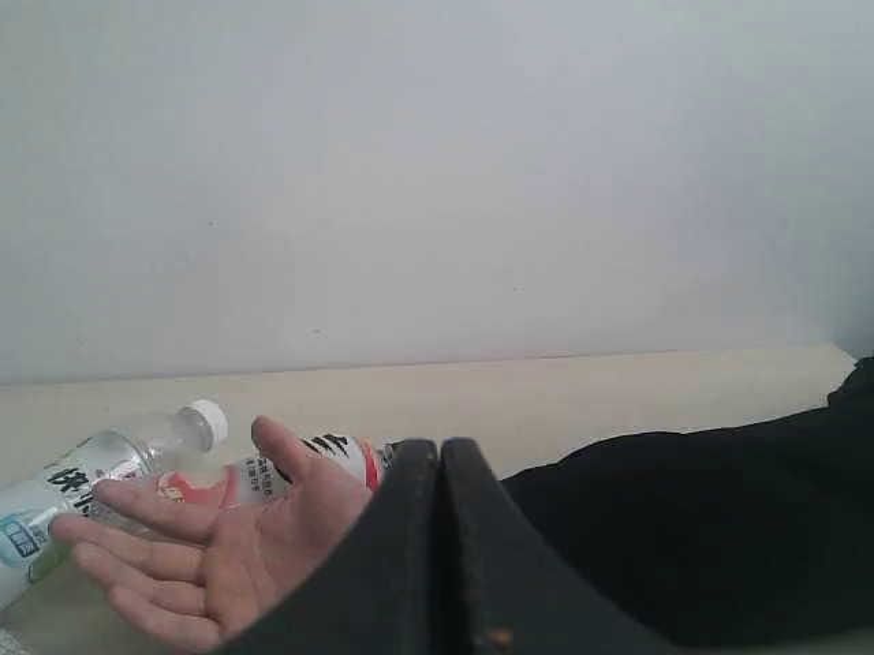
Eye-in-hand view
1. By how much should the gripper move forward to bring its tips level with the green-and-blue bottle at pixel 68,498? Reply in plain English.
The axial distance from the jaws to the green-and-blue bottle at pixel 68,498 is 0.257m.
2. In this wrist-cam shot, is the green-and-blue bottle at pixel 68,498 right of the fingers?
No
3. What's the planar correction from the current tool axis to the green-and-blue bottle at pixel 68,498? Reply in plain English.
Aligning the claw with the green-and-blue bottle at pixel 68,498 in the tool frame takes 0.225m left and 0.190m down.
